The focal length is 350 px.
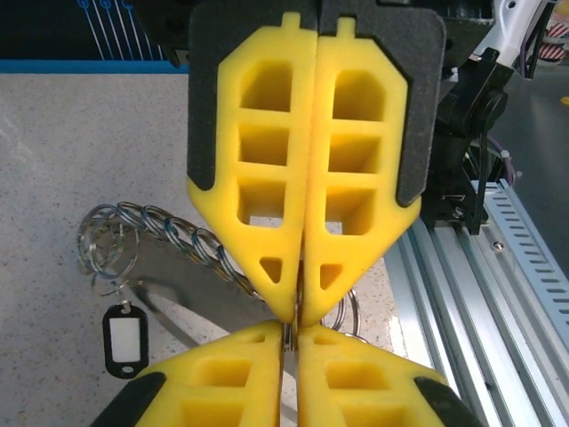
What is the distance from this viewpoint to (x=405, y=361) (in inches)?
2.70

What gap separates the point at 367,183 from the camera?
0.074 m

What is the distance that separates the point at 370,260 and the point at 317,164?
0.079 ft

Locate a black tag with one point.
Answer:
[124,338]

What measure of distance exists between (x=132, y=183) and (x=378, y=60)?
396 millimetres

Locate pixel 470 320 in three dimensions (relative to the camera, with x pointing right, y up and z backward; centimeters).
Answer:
(16.5, -9.5, -30.4)

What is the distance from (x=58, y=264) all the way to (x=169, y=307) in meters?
0.127

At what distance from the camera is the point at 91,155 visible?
447mm

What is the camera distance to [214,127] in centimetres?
7.3

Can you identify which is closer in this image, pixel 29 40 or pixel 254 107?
pixel 254 107

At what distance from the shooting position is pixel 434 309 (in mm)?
315

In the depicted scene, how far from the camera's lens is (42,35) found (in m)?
0.615

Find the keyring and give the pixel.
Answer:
(352, 310)

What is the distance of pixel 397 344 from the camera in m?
0.288

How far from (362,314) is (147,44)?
60.1 cm

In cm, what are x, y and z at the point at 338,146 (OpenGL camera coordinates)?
(1.2, 1.5, -7.7)

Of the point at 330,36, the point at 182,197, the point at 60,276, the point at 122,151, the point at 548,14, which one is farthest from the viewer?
the point at 548,14

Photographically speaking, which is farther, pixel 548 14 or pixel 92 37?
pixel 92 37

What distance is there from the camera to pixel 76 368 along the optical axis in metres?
0.271
